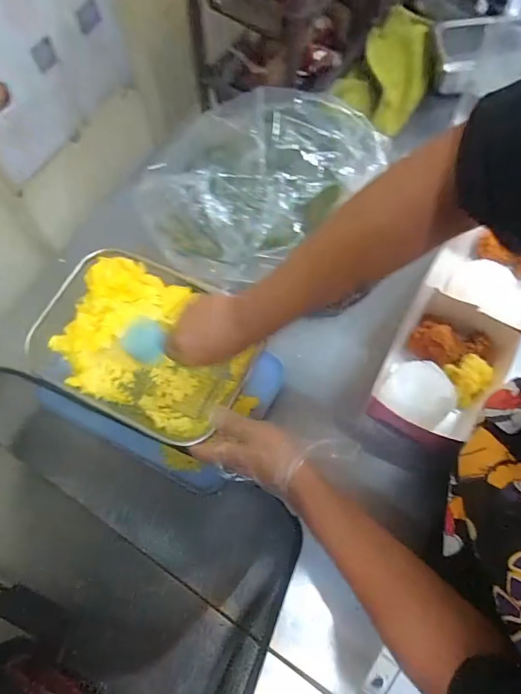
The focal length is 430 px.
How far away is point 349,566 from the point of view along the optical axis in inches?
13.49

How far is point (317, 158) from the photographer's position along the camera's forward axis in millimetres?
634

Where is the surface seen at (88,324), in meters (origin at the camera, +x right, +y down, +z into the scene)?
(-0.234, -0.023, 0.582)

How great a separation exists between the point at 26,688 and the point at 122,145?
841 mm

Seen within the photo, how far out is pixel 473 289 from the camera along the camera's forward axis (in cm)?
67.8

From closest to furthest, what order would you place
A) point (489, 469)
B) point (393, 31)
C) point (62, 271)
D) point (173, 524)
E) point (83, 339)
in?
point (489, 469) → point (173, 524) → point (83, 339) → point (62, 271) → point (393, 31)

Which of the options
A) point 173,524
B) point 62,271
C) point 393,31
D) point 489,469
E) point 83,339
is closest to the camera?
point 489,469

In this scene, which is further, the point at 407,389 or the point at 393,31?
the point at 393,31

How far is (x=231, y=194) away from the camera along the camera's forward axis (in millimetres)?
615

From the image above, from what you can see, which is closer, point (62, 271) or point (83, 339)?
point (83, 339)

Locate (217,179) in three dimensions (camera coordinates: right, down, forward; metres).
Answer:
(-0.060, -0.211, 0.616)

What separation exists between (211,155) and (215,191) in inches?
1.94

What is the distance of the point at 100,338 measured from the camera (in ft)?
1.835

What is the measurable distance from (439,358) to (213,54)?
57.3 cm

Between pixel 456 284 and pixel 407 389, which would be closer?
pixel 407 389

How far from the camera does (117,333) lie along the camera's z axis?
0.567 metres

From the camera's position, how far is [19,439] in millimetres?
570

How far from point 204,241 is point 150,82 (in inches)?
27.57

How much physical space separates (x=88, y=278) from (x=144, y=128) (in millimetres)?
378

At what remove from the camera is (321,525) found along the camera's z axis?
366 mm

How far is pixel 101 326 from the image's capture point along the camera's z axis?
57.2 cm

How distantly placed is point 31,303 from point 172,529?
41.3 centimetres

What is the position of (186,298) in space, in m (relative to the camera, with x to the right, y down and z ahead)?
(-0.103, -0.057, 0.604)
